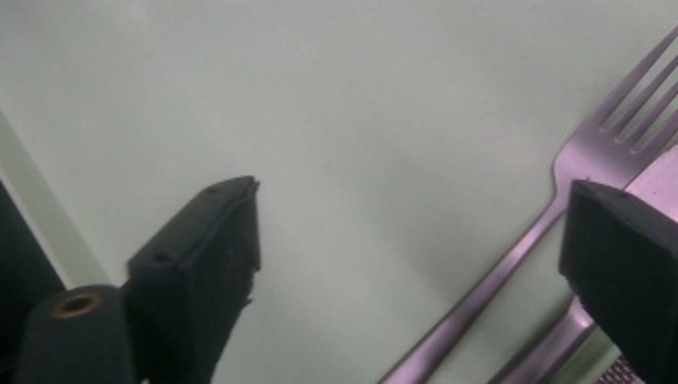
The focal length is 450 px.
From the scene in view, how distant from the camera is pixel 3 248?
22.4 centimetres

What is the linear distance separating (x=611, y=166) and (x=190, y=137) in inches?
6.37

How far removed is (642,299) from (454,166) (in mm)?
92

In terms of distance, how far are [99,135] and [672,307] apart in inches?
8.41

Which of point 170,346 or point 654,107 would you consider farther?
point 654,107

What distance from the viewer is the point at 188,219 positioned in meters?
0.082

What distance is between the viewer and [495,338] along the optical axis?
140 millimetres

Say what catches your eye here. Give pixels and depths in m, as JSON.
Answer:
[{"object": "fork", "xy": [587, 162], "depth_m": 0.146}]

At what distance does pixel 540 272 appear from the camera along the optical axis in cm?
14.2

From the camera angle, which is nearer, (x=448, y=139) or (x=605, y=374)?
(x=605, y=374)

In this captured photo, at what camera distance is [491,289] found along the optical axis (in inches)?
5.66

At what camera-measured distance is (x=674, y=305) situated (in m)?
0.064

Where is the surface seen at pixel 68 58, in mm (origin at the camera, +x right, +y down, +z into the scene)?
(-130, -65, 219)

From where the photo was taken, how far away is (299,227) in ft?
0.553

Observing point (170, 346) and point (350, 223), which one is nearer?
point (170, 346)

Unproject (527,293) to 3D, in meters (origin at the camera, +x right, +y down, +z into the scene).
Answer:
(0.061, 0.033, 0.141)

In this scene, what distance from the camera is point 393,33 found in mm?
178
